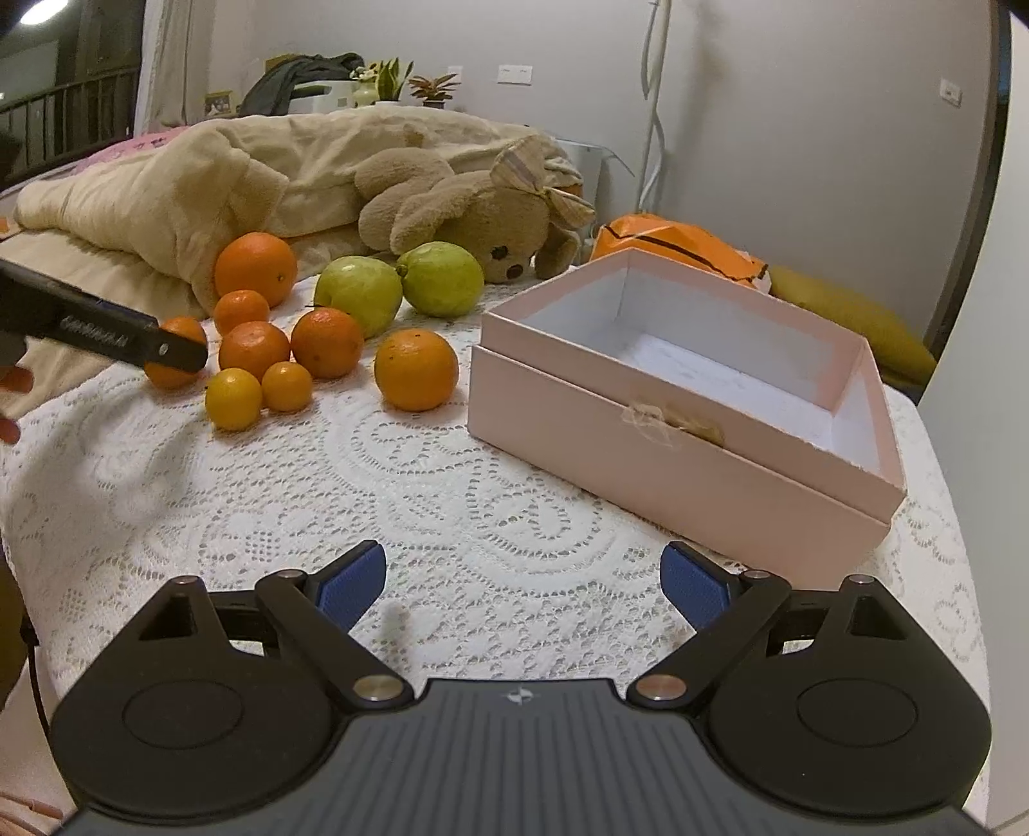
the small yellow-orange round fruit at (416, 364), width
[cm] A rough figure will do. 4cm
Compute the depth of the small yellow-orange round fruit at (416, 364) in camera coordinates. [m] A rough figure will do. 0.24m
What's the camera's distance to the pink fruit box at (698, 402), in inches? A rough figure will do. 7in
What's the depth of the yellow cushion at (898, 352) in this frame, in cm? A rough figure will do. 112cm
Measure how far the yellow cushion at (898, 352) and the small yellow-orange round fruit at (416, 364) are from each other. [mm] 1504mm
